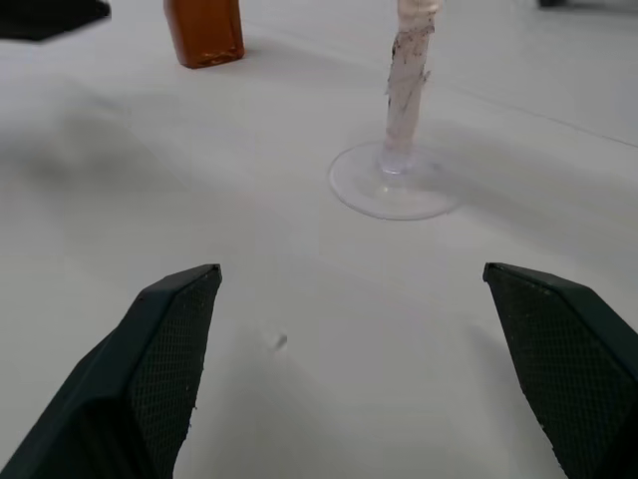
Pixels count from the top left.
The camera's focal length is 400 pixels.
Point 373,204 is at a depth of 19 cm.
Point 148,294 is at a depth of 7 cm.
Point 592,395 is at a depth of 6 cm.
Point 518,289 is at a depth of 9 cm.
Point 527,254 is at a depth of 16 cm.
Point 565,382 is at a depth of 7 cm.
